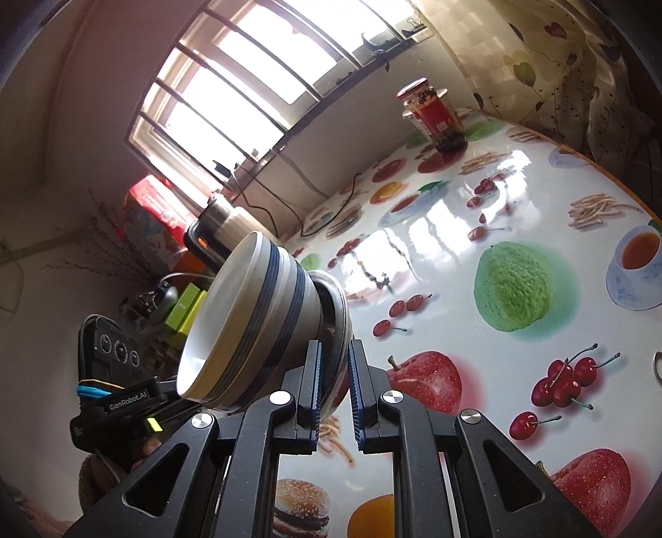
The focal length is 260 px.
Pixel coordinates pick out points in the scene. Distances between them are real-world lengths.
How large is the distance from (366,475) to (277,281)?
6.42 inches

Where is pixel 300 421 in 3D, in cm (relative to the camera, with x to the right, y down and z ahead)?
(-1.0, 4.6, 7.4)

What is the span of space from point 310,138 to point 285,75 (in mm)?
228

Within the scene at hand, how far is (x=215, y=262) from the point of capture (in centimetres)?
52.2

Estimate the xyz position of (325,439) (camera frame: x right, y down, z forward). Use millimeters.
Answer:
(-5, 148, 206)

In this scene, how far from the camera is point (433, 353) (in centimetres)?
18.9

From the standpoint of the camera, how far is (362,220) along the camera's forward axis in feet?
1.458

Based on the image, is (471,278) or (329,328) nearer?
(329,328)

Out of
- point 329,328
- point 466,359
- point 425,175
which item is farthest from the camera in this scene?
point 425,175

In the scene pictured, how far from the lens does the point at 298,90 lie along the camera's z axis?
585 millimetres

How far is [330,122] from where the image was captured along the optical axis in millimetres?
578

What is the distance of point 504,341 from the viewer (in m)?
0.148

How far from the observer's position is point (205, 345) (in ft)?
0.555

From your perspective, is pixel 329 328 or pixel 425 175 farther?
pixel 425 175

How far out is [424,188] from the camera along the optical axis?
1.179 feet

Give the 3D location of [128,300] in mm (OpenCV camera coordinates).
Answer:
(-974, 91, 943)

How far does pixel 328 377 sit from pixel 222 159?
821 mm

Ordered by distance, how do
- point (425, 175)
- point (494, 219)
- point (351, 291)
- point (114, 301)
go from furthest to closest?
1. point (114, 301)
2. point (425, 175)
3. point (351, 291)
4. point (494, 219)

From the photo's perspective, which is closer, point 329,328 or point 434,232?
point 329,328

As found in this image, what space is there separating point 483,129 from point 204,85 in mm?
766

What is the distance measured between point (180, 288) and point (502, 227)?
849 millimetres

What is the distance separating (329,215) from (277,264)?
19.87 inches

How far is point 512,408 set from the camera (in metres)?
0.115
